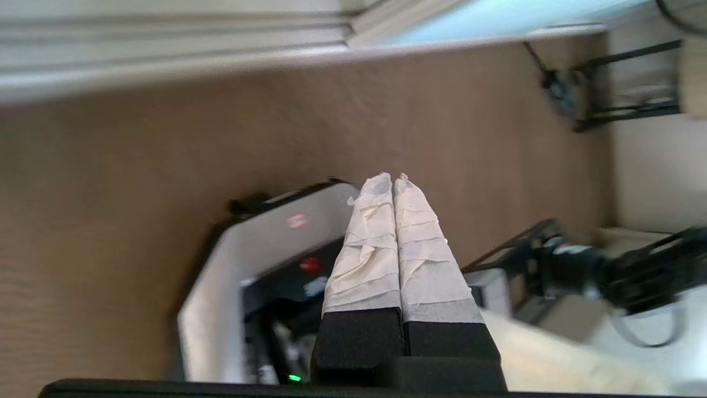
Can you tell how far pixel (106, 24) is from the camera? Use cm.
Approximately 62.0 cm.
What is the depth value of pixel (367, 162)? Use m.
About 1.130 m.
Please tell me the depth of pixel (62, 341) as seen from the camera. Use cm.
Close to 66.2 cm.
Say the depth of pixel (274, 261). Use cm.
67.2 cm from the camera.
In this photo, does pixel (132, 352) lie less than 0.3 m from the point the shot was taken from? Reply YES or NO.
NO
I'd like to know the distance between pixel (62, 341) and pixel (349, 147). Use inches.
Best guess: 31.4 in.
